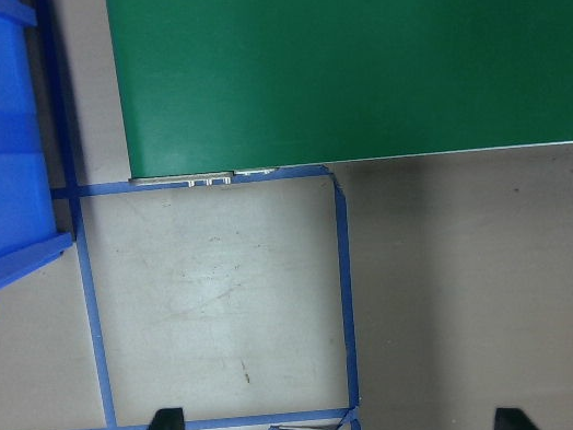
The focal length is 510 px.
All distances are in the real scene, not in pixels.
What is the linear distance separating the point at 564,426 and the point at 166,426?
499 mm

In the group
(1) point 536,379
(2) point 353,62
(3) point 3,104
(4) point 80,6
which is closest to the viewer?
(2) point 353,62

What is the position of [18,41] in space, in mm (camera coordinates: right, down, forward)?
(-220, -142, 428)

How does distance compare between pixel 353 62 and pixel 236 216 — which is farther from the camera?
pixel 236 216

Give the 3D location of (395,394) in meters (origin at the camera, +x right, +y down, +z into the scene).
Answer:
(0.107, 0.176, 0.488)

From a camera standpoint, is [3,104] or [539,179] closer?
[3,104]

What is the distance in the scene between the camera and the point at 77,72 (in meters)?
0.45

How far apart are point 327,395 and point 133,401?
0.19 meters

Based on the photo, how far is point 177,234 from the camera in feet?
1.54

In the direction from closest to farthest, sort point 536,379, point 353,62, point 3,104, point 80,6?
point 353,62
point 3,104
point 80,6
point 536,379

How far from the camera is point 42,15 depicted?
0.44 m

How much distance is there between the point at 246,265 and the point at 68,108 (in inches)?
8.19

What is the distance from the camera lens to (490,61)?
1.225 ft

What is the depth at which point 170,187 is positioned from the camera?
1.518 ft

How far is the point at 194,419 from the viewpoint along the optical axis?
1.631 feet

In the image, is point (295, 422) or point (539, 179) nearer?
point (539, 179)

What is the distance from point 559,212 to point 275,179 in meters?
0.26

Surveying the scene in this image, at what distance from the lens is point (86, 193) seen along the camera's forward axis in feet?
1.53

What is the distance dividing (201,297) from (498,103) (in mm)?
304

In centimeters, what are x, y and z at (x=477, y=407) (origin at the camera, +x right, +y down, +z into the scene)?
(18.9, 19.1, 48.8)

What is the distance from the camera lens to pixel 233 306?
479 mm

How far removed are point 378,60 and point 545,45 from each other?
0.12 metres

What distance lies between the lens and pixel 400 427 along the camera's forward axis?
493mm
